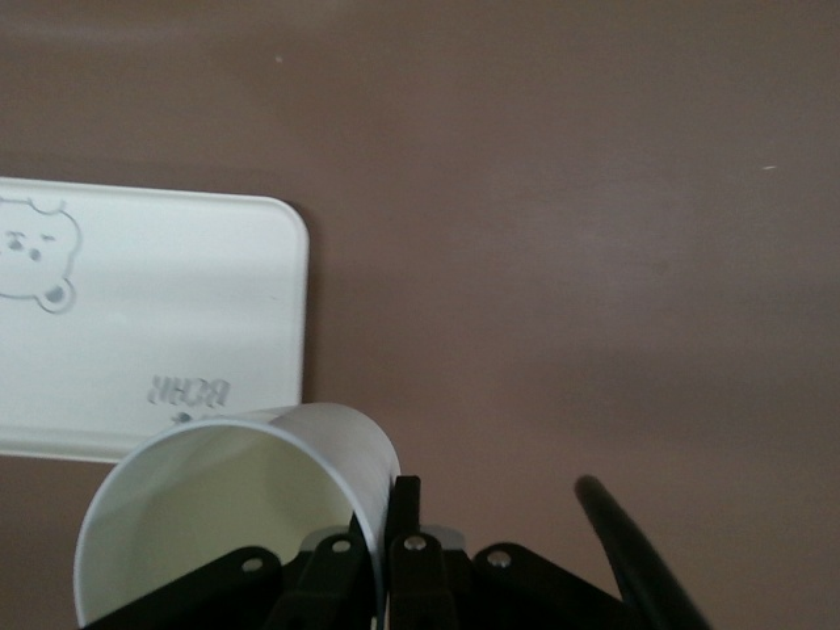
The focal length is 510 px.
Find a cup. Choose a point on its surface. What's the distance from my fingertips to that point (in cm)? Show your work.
Where the fingertips would meet: pixel (389, 501), depth ≈ 16.4 cm
Cup: pixel (214, 486), depth ≈ 17.3 cm
Ahead = object depth - fingertip depth = 17.3 - 16.4 = 0.9 cm
Right of the fingertips ≈ -6.1 cm
Down from the fingertips ≈ -0.2 cm
Total distance = √(ahead² + right² + down²) = √(0.9² + (-6.1)² + (-0.2)²) = 6.2 cm
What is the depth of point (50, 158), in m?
0.39
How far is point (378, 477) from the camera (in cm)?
15.1
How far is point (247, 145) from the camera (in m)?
0.39
